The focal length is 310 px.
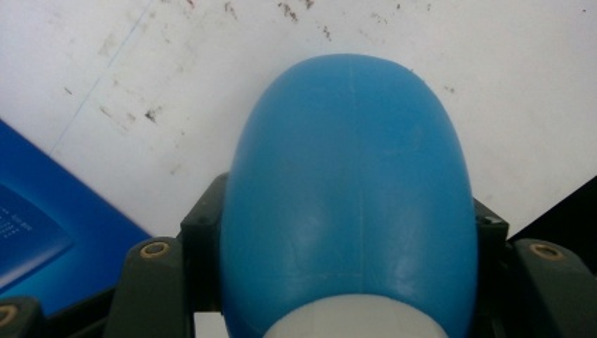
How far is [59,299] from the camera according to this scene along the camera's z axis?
165mm

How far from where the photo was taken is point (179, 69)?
0.662ft

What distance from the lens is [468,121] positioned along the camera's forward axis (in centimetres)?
20.6

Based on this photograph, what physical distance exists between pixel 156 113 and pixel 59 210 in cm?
8.9

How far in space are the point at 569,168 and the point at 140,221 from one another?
1.048 ft

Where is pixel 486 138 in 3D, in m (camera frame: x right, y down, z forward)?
(0.129, -0.021, 0.209)

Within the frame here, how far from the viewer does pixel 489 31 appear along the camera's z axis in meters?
0.188

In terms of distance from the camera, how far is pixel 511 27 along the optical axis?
7.37 inches

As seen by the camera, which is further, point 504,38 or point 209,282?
point 504,38

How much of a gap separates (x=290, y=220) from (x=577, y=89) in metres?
0.234

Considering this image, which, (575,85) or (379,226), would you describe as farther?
(575,85)

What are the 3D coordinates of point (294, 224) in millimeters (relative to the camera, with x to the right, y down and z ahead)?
(-1, 12, 66)

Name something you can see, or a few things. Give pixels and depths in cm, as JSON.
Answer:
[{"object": "blue bottle", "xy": [349, 196], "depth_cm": 6.7}]

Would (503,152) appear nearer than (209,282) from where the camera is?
No

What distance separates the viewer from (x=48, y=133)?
0.219m

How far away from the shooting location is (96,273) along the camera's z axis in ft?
0.621

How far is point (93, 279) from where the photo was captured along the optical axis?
185 millimetres

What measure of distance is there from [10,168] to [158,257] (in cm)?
20.2
